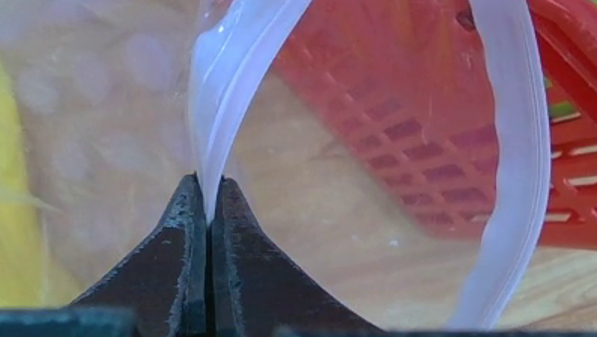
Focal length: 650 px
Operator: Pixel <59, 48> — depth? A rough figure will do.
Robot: about 0.35 m
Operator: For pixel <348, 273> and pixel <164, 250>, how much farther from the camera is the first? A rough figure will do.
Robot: about 0.31 m
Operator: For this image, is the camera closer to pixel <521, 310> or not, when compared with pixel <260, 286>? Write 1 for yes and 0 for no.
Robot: 0
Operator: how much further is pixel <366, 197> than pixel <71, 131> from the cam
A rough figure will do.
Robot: about 0.08 m
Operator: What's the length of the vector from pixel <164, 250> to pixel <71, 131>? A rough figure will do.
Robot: about 0.27 m
